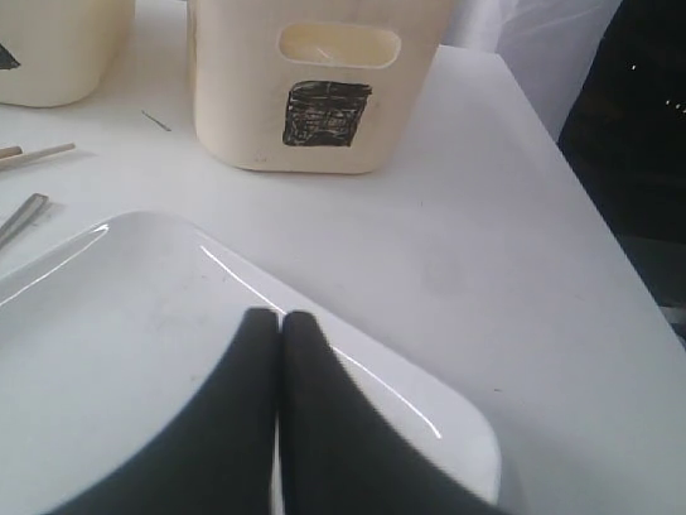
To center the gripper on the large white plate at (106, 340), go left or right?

Left.

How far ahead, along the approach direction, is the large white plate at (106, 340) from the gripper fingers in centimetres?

15.2 cm.

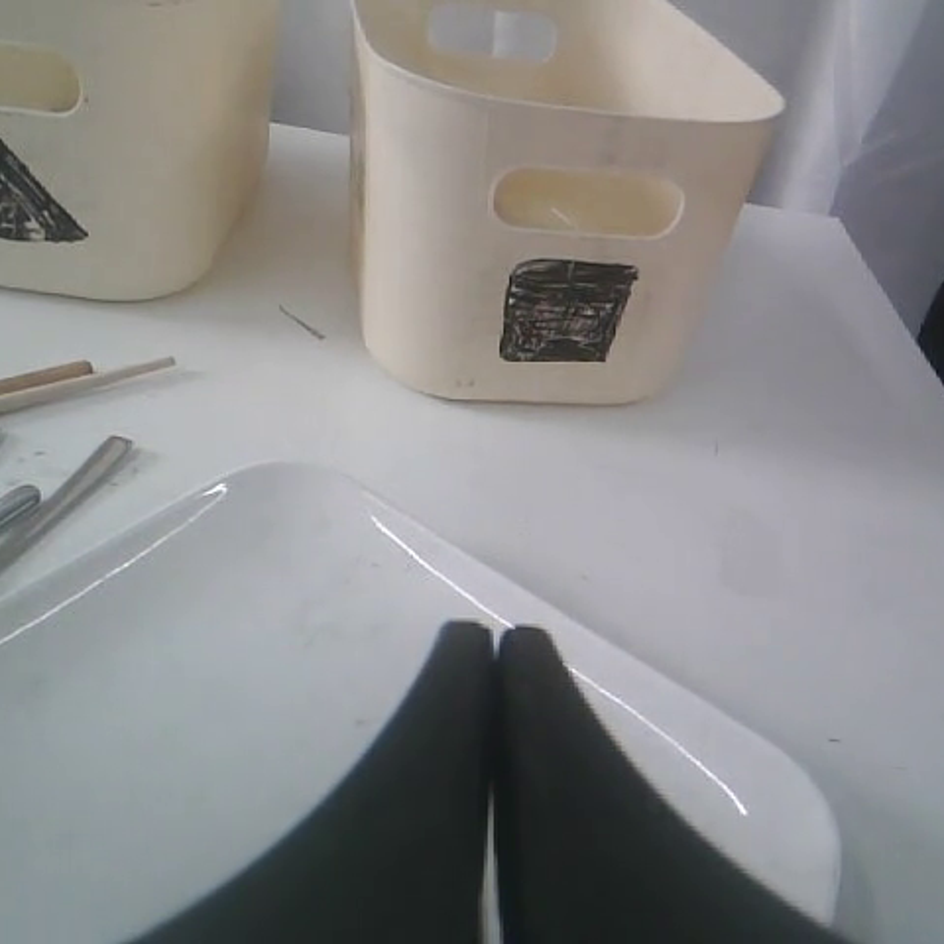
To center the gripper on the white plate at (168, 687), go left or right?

Left.

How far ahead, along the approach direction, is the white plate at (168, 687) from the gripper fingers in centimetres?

14.2 cm.

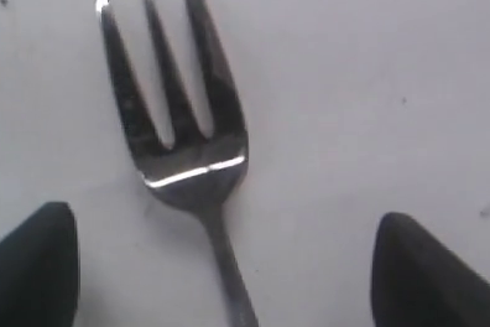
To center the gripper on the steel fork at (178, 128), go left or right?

Left.

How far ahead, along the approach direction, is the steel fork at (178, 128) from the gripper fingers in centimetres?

2.2 cm.

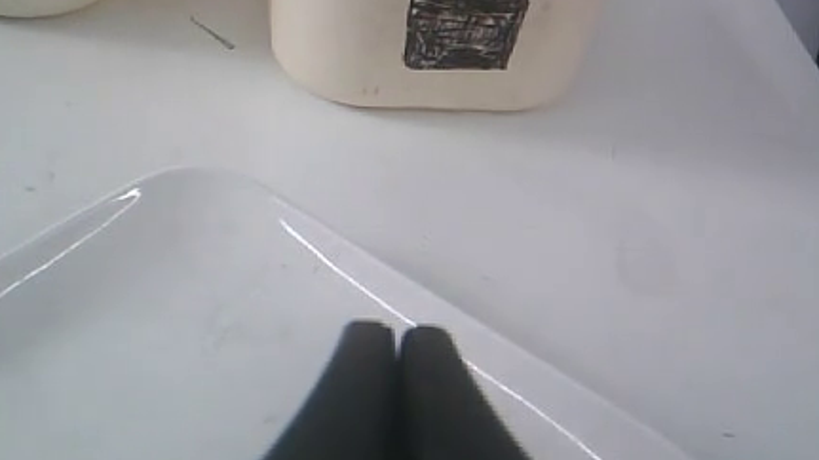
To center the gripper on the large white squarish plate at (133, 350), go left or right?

Left.

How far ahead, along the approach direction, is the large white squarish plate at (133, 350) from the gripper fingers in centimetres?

15.7 cm.

